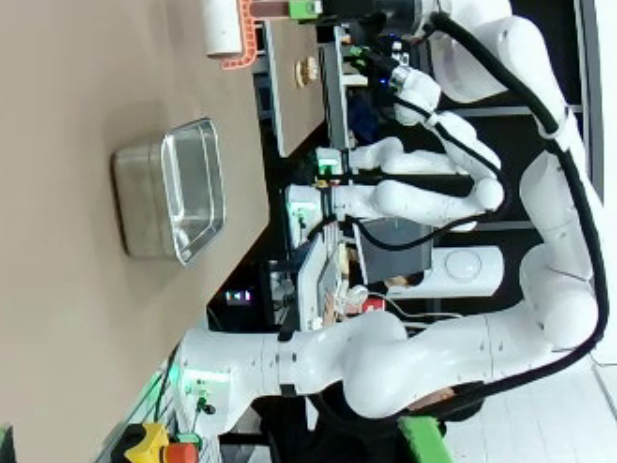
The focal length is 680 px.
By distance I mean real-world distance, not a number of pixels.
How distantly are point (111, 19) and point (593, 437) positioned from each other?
3670 millimetres

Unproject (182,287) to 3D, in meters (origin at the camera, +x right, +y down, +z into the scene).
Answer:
(-0.145, 0.065, 0.777)

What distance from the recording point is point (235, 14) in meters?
0.757

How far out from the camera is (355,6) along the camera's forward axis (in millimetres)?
817

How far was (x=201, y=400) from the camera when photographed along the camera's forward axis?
1.129m

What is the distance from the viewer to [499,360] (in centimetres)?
104.7

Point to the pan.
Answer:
[169,190]

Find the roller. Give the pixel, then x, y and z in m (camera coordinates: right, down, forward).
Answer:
[212,10], at (-0.105, -0.258, 0.758)

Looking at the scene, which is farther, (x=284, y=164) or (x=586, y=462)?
(x=586, y=462)

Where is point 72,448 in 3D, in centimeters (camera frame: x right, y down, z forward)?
(-18.2, 17.2, 49.3)

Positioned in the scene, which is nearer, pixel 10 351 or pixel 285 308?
pixel 10 351

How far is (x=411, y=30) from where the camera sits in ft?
2.834

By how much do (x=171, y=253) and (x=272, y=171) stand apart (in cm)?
163.7

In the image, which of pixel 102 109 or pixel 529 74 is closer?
pixel 102 109

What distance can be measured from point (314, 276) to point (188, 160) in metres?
1.754

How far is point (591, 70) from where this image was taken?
415.4cm

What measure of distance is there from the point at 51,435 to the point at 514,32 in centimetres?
72.3

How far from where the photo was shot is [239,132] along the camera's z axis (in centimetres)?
108.3

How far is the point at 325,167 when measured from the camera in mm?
2943
